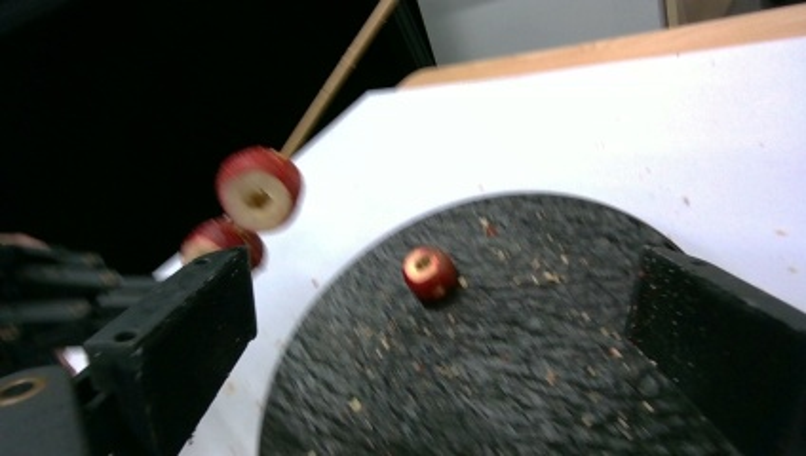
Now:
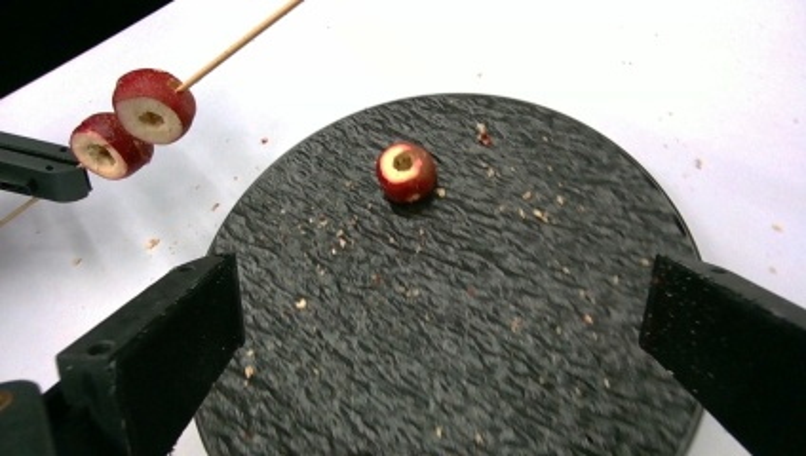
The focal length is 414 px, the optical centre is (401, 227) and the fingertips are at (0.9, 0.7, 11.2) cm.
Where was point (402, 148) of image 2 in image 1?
[420, 252]
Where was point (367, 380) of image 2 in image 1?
out of view
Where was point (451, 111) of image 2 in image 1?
[458, 216]
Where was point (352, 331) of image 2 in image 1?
[403, 420]
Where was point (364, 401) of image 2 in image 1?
out of view
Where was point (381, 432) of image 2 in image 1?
out of view
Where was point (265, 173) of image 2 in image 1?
[316, 303]
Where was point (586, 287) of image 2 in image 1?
[607, 325]
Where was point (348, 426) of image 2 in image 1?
out of view
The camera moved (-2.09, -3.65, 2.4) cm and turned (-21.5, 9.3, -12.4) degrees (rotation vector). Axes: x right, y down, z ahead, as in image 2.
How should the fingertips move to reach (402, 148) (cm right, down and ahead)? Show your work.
Same point in image 1: (420, 252)
Lens distortion: small
With the camera's turn undone = (420, 252) rotated by (21.5, -9.3, 12.4) degrees = (363, 89)
Disparity in y = 89 - 148 = -59 px
Pixels from centre = 89 - 227 = -138 px
Depth = (focal length * move down - pixels from centre * move ahead) / disparity = (414 * (-3.65) - (-138) * 2.4) / (-59) = (-1511.1 - (-331.2)) / (-59) = -1179.9 / (-59) = 20.0 cm
Right of the camera = (x - centre x) * depth / focal length = (402 - 401) * 20.0 / 414 = 0.0 cm
Down from the camera = (y - centre y) * depth / focal length = (148 - 227) * 20.0 / 414 = -3.8 cm
Offset = (right, down, depth) - fingertips = (0.0, -3.8, 20.0) - (0.9, 0.7, 11.2) = (-0.9, -4.5, 8.8) cm
Is that point where the fingertips would close? no
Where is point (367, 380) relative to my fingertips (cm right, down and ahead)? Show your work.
Same point in image 1: out of view, so can't triangulate
Estimated depth ≈ 16.6 cm
Right of the camera = (x - centre x) * depth / focal length = (367 - 401) * 16.6 / 414 = -1.4 cm
Down from the camera = (y - centre y) * depth / focal length = (380 - 227) * 16.6 / 414 = 6.1 cm
Offset = (right, down, depth) - fingertips = (-1.4, 6.1, 16.6) - (0.9, 0.7, 11.2) = (-2.3, 5.4, 5.4) cm
Is that point where the fingertips would close? no
